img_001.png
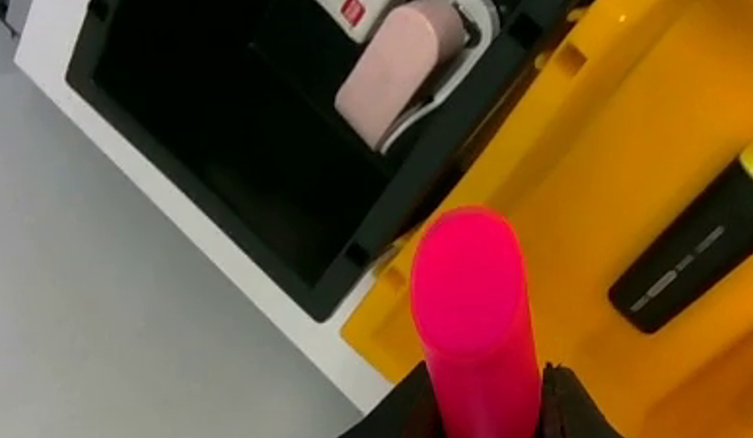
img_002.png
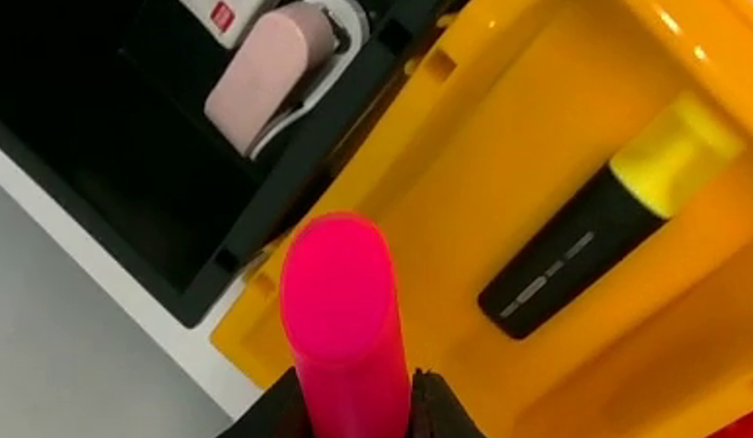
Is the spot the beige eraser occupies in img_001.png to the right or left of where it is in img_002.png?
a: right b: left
a
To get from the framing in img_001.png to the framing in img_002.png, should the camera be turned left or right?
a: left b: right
b
